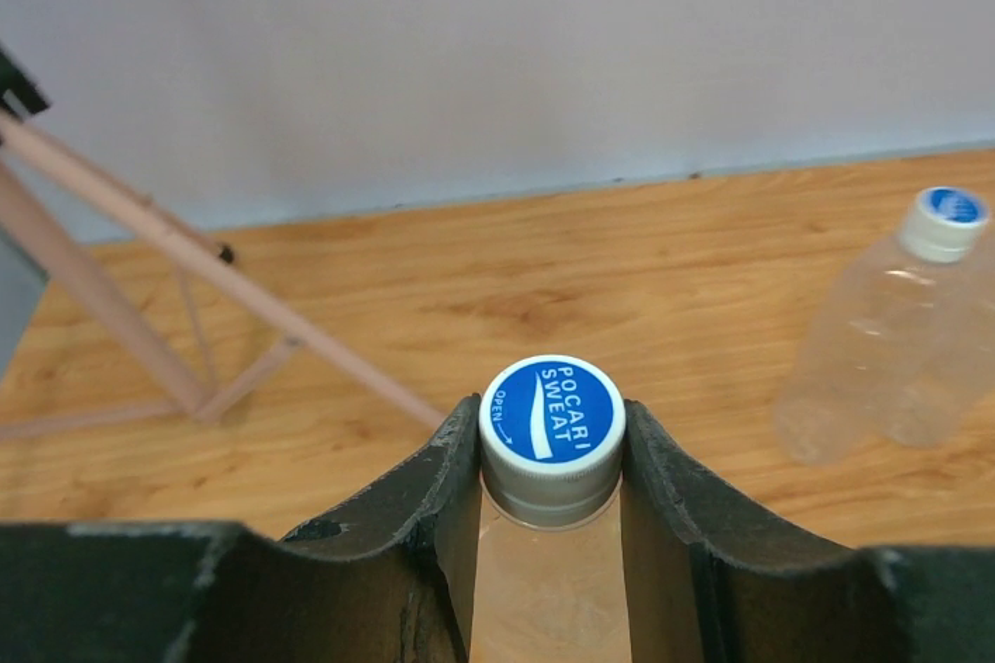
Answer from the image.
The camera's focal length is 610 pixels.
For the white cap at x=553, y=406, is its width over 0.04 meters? No
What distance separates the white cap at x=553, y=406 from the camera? 0.121 meters
